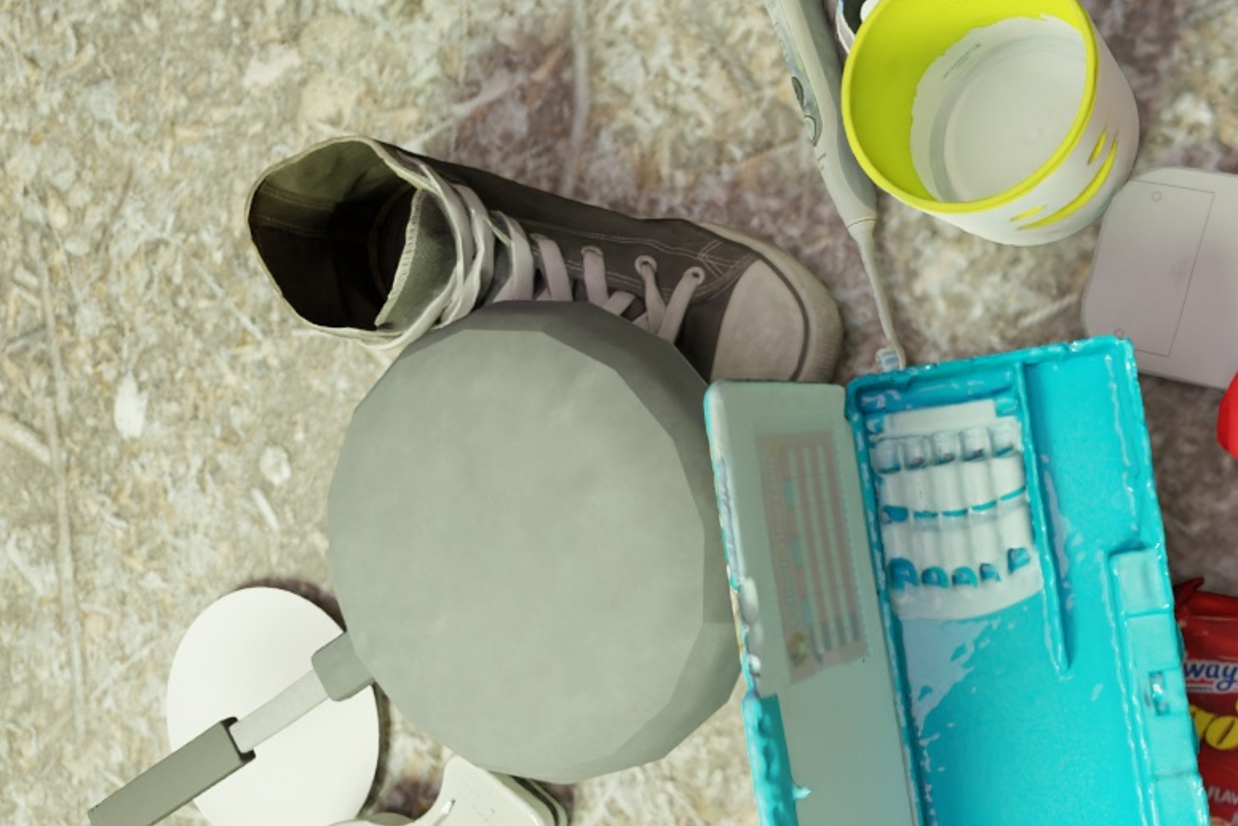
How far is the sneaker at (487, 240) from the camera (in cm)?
59.2
